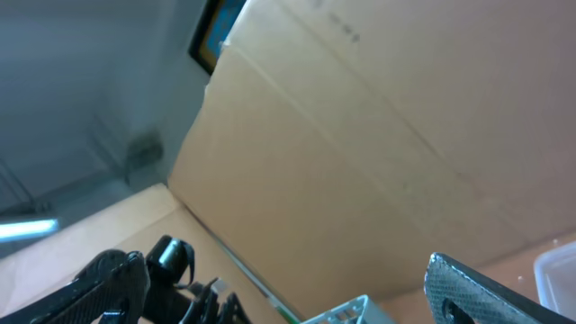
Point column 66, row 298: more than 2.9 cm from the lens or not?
yes
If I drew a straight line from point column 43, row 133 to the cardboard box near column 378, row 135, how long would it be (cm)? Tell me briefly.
Best guess: 224.7 cm.
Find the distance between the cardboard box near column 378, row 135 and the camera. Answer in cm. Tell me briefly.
Approximately 60.9 cm.
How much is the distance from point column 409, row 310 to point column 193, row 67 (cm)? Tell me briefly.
191.9 cm or so.
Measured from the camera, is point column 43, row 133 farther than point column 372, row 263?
yes
